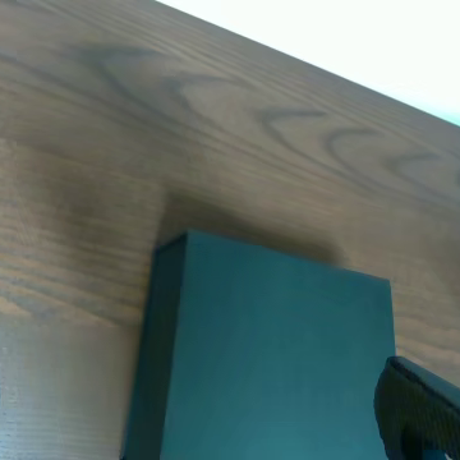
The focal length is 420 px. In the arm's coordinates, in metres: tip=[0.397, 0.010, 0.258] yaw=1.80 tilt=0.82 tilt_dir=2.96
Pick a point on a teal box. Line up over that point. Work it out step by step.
Teal box: at (270, 340)
Where the gripper would land: (50, 357)
Gap right in the picture ≈ 0.148 m
Gap up in the picture ≈ 0.014 m
Picture right, in the arm's axes = (cos(yaw), sin(yaw)) = (cos(1.80), sin(1.80)) = (-0.227, 0.974)
Picture up, in the arm's axes = (-sin(yaw), cos(yaw)) = (-0.974, -0.227)
Move = gap right × picture right + gap up × picture up = 0.148 × (-0.227, 0.974) + 0.014 × (-0.974, -0.227) = (-0.047, 0.141) m
Goal = tip + move = (0.397, 0.010) + (-0.047, 0.141) = (0.350, 0.151) m
Length of the move = √((-0.047)² + 0.141²) = 0.149 m
Lined up before moving (within 0.02 m)? 0.149 ≥ 0.02, so no
